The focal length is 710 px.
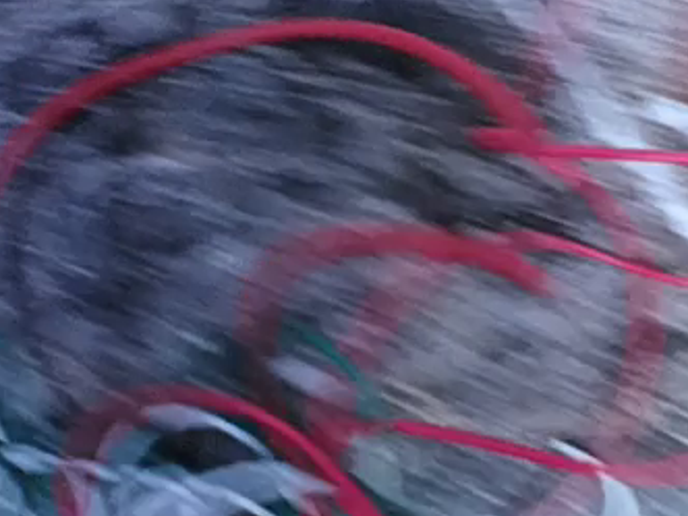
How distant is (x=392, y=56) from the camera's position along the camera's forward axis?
141 mm

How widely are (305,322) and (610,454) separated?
0.237 feet

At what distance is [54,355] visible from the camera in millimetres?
139

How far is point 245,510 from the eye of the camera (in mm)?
141

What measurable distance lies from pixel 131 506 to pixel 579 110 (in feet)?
0.41

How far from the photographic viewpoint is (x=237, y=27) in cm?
14.0

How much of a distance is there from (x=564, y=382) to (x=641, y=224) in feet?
0.12

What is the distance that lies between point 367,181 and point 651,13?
0.08 meters

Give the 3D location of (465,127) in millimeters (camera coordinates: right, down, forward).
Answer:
(25, -27, 142)

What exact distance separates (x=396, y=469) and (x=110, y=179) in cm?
8.3

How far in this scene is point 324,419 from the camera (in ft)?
0.47

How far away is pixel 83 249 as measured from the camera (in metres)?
0.14

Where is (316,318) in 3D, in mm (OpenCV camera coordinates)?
(-6, 12, 141)

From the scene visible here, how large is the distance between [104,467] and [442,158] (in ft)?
0.31

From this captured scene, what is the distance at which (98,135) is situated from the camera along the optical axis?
139 millimetres

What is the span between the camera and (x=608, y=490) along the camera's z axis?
14.5cm

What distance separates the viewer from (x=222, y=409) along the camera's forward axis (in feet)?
0.46

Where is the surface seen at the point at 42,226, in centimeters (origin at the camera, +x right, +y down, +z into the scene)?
(-6.3, -0.6, 13.9)
